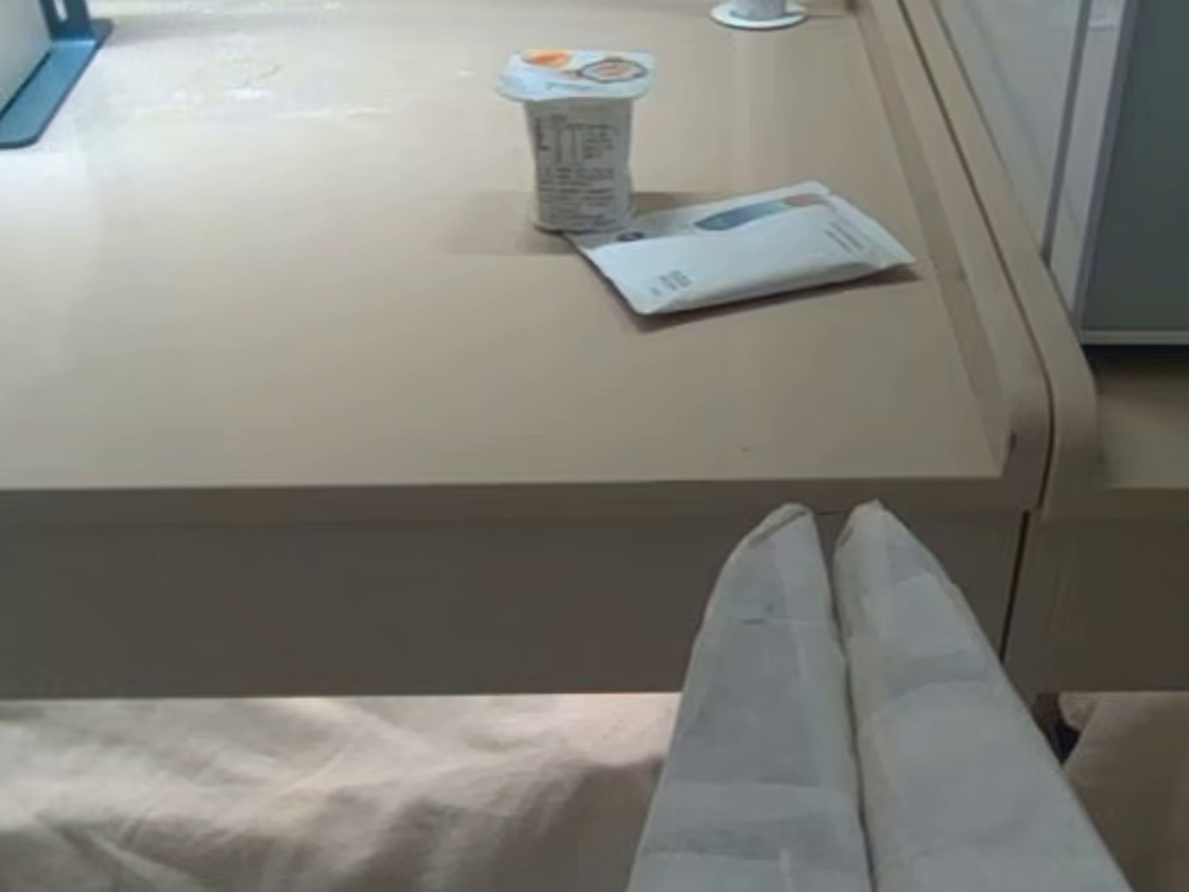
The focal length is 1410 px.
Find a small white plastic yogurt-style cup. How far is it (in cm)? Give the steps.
Position in the image: (578, 87)
Opposite edges: (577, 50), (577, 231)
Apparent size = 231 - 50 = 181 px
Real size ≈ 7.6 cm
Distance from the camera = focal length * real size / apparent size = 1410 * 7.6 / 181 = 59.2 cm
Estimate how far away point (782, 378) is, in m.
0.52
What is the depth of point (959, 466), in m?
0.47
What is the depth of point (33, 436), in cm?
48.4
